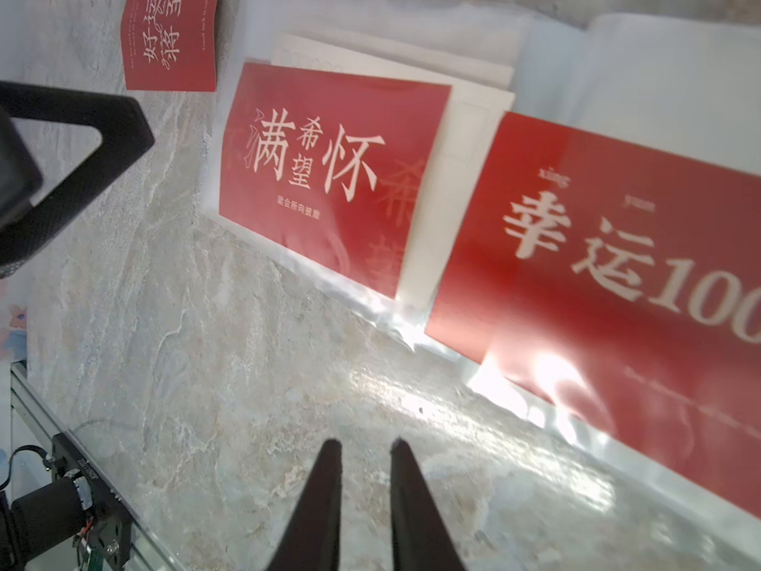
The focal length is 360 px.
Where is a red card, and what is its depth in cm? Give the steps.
Position in the image: (689, 297)
Opposite edges: (656, 459), (759, 177)
Span in the image = √((759 − 656)² + (459 − 177)²) = 300 px
Real span ≈ 9.7 cm
Distance from the camera = focal length × real span ÷ span in the image = 360 × 9.7 ÷ 300 = 11.6 cm
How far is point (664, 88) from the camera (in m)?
0.126
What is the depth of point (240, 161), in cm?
22.9
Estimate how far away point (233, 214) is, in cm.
24.0
